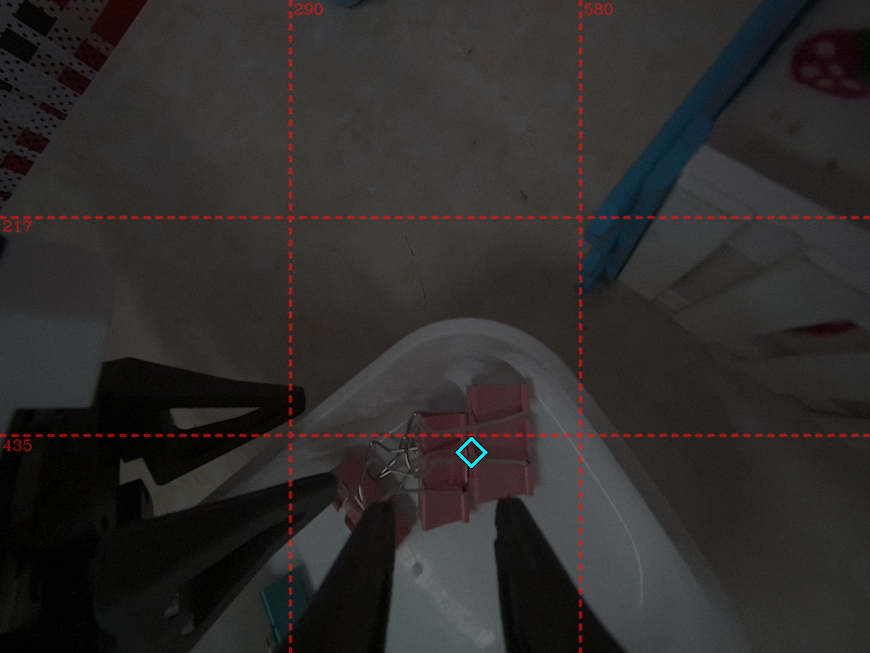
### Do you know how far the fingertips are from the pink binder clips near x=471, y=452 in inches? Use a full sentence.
From the fingertips, the distance to the pink binder clips near x=471, y=452 comes to 3.5 inches.

